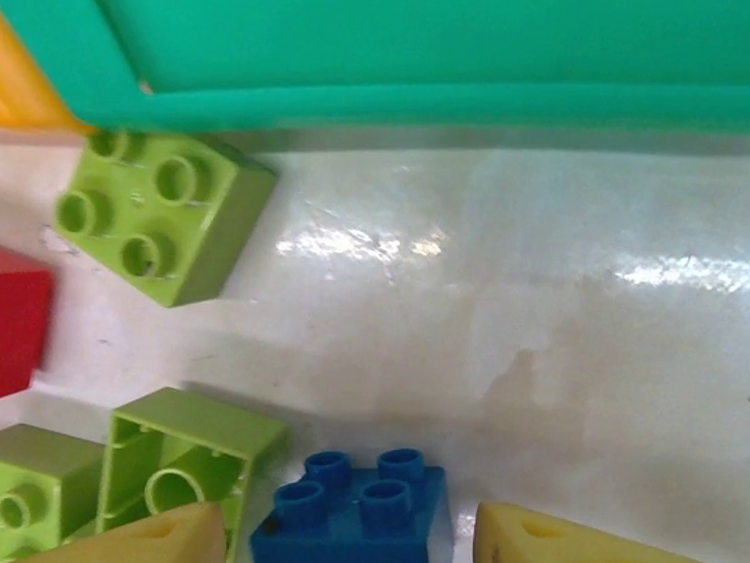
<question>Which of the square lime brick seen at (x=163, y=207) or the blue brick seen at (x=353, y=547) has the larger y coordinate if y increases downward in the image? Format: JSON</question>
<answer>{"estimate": "the blue brick"}</answer>
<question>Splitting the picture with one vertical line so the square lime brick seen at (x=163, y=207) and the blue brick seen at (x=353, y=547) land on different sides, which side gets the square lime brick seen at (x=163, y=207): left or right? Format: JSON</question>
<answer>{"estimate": "left"}</answer>
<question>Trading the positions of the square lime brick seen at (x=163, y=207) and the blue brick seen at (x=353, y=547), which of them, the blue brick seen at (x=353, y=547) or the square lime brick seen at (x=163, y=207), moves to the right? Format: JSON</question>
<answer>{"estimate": "the square lime brick"}</answer>
